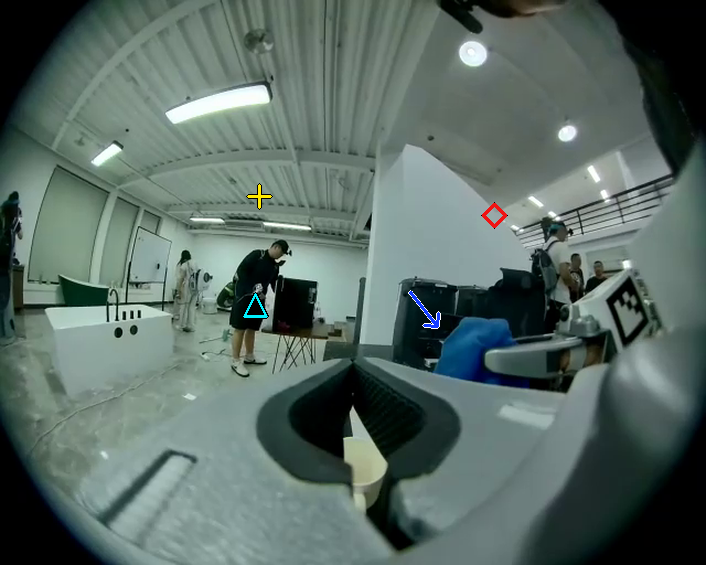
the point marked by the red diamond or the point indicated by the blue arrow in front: The point indicated by the blue arrow.
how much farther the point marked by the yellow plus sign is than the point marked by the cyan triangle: 4.1 feet.
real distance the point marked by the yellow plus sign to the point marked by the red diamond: 16.3 feet.
